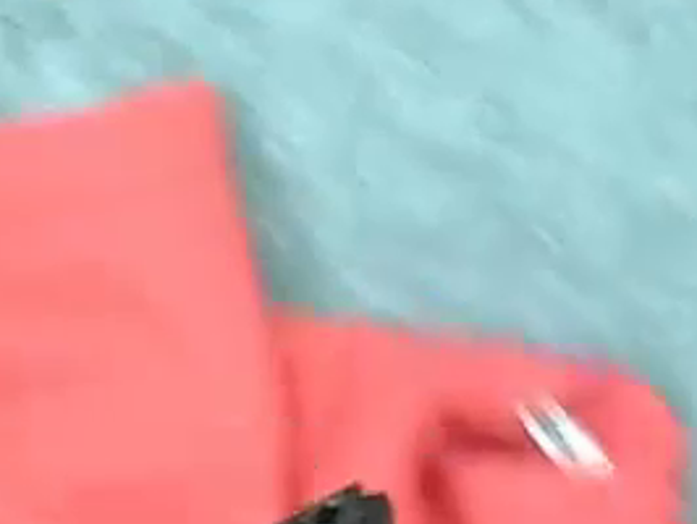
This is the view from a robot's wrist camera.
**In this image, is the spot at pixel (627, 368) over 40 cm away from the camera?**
No.

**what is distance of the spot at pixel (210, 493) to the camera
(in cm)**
25.8 cm.

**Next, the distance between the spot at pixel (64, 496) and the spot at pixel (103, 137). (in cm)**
7.7 cm.

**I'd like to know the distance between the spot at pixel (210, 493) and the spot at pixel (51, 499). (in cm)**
3.4 cm.

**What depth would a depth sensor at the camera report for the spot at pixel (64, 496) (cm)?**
26.0 cm.

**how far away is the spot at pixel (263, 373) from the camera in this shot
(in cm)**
26.0 cm.

